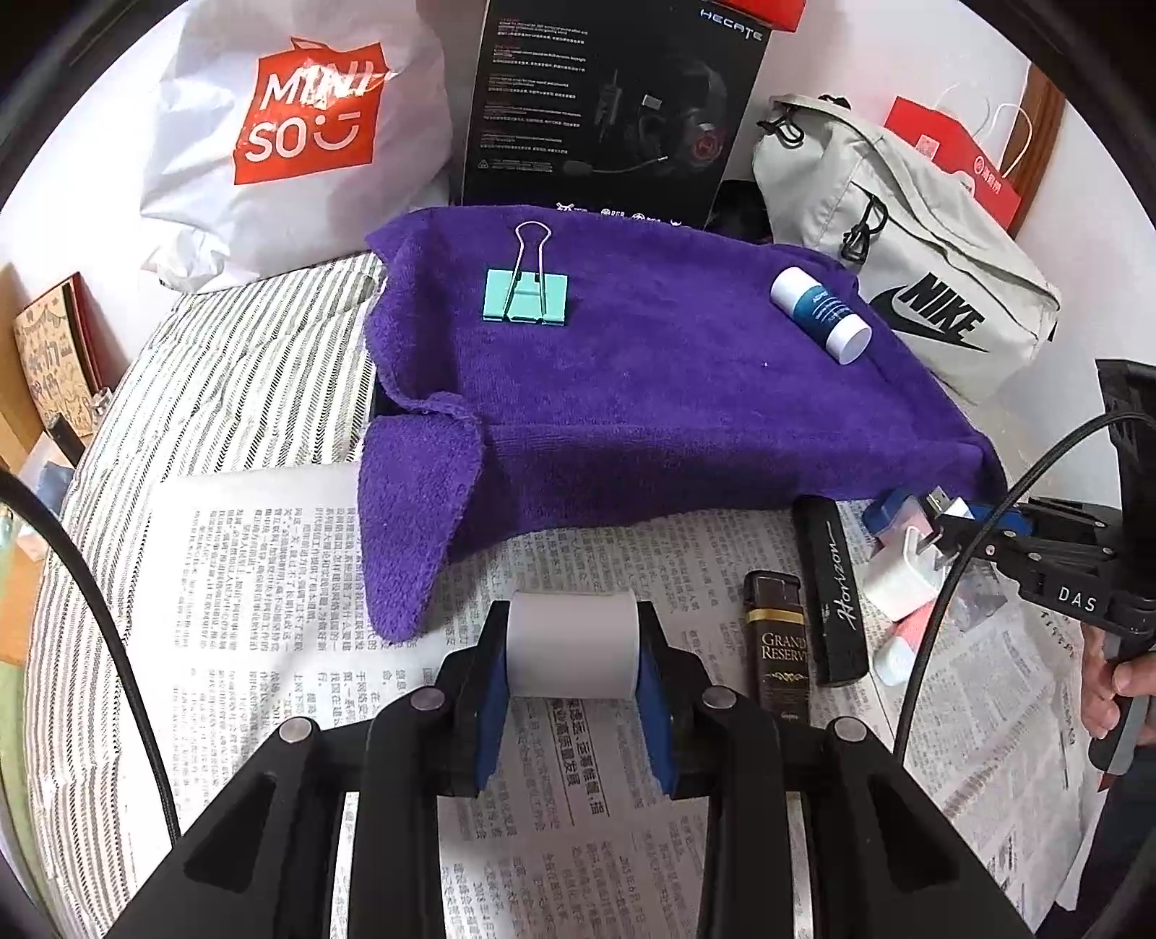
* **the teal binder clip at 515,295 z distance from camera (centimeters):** 20.4
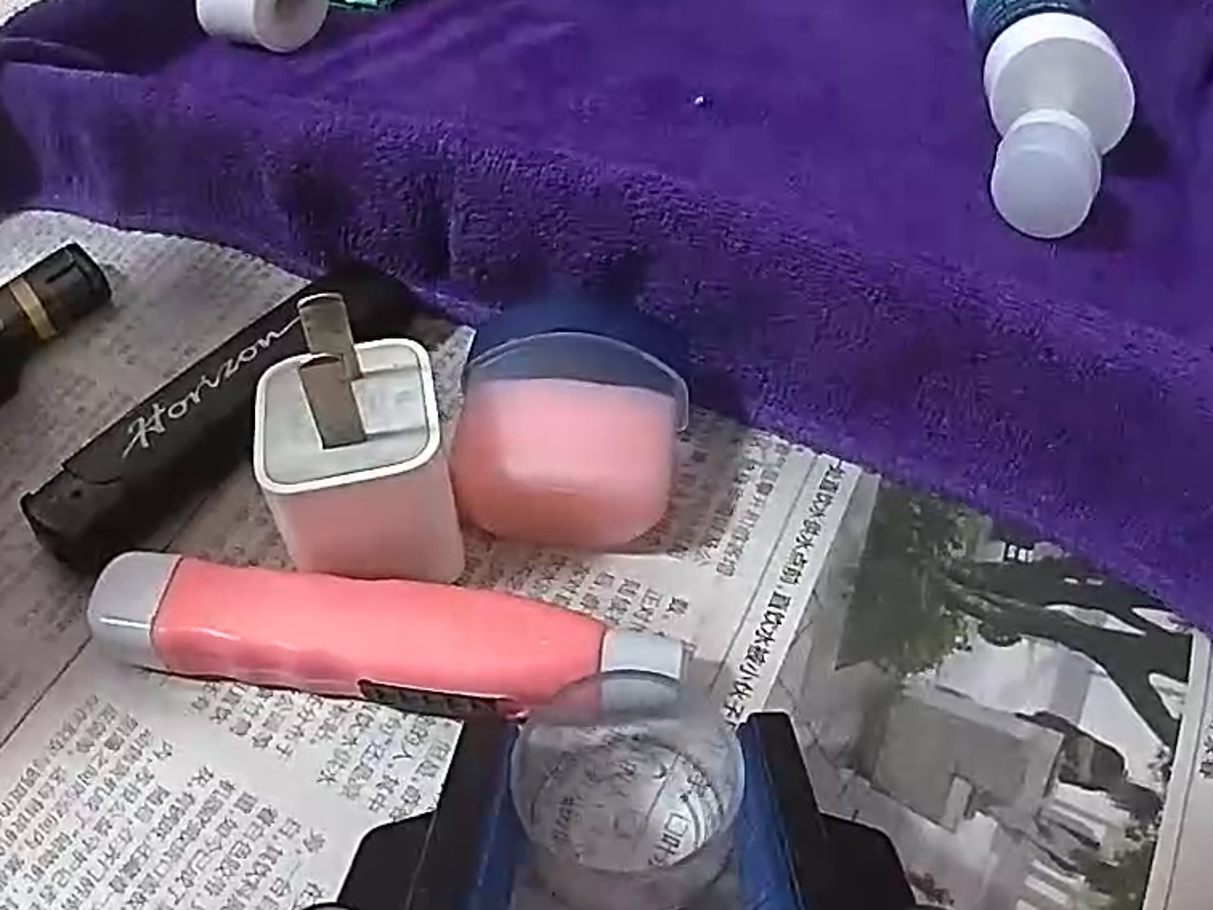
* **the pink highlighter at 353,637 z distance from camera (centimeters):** 12.8
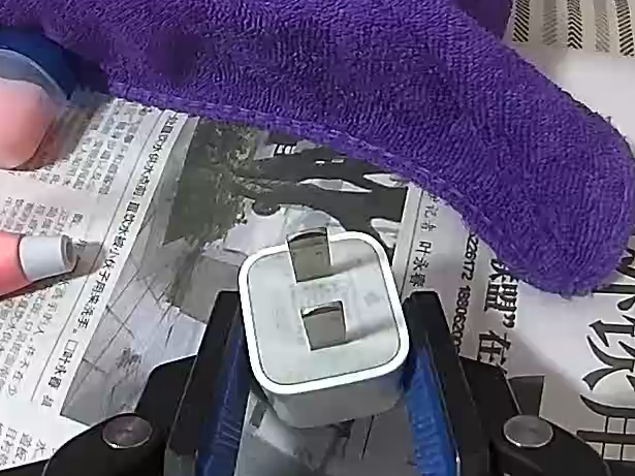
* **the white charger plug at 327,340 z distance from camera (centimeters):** 9.9
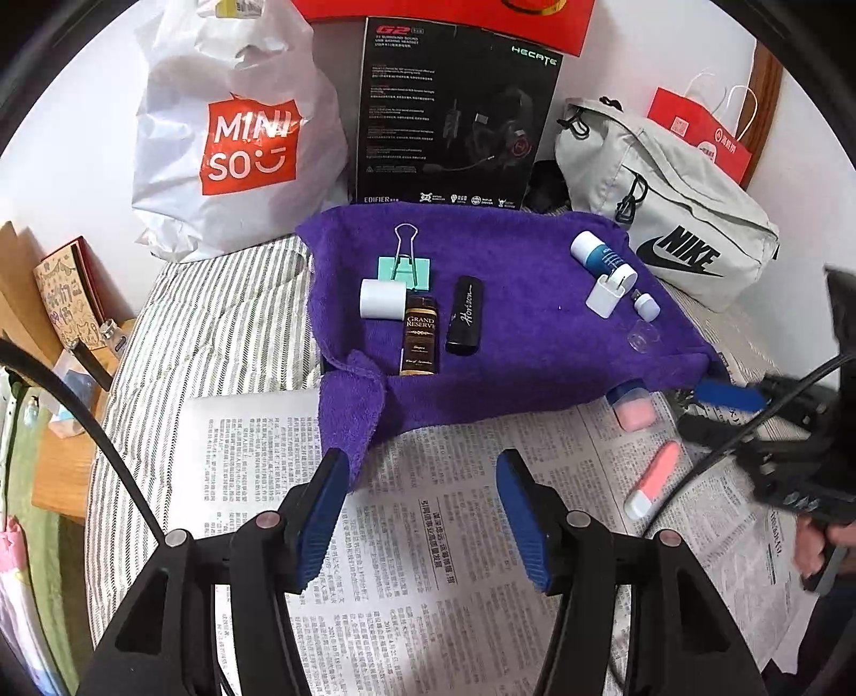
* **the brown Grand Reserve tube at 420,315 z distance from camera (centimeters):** 23.0
